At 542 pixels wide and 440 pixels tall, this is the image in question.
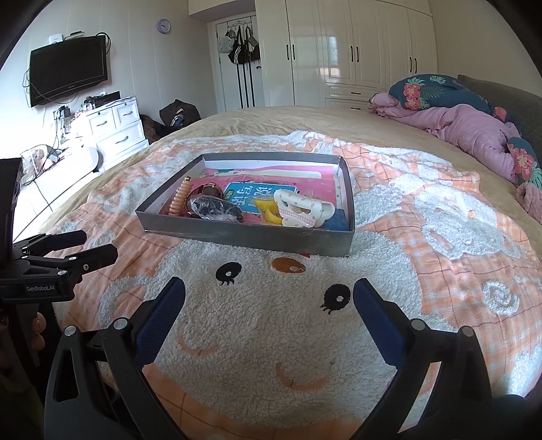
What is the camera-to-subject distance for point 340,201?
0.316 metres

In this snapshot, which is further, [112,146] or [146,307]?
[112,146]

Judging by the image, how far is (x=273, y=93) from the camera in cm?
236.4

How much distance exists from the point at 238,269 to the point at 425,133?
4.228 feet

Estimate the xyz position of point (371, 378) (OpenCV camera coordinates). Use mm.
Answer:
(77, 117, 109)

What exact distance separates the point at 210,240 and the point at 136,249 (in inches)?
4.52

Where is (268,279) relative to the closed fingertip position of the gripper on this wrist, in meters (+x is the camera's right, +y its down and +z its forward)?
(-0.002, 0.021, 0.080)

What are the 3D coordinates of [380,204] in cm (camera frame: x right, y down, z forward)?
(17.2, -2.8, 28.9)

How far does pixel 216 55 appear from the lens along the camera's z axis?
2.541m

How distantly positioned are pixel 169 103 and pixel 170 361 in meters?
2.733

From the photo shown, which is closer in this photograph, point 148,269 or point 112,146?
point 148,269

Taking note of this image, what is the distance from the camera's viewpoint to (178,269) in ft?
0.722

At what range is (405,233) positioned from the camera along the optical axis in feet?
0.748

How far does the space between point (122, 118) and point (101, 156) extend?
366mm

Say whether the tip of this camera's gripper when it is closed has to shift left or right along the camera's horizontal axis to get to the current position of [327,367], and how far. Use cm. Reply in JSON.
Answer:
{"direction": "right", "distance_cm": 4.3}

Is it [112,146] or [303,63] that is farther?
[303,63]

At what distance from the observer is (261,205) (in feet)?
0.953

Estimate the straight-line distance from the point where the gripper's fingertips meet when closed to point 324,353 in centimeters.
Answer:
7.7

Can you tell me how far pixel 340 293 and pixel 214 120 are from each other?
1.254 metres

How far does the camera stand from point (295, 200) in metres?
0.235

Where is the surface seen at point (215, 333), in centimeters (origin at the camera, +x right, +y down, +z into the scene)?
(-4.6, 9.5, 15.5)

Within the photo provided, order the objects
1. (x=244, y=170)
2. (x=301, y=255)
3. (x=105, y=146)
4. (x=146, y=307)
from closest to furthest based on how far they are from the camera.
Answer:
(x=146, y=307) → (x=301, y=255) → (x=244, y=170) → (x=105, y=146)

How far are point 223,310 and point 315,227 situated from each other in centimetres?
13.1

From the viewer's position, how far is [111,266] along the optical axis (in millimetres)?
220

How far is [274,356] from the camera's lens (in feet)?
0.442

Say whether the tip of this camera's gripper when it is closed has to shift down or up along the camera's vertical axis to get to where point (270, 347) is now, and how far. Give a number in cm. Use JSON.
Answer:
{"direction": "down", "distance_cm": 6.1}

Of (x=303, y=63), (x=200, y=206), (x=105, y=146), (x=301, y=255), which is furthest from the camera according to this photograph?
(x=303, y=63)
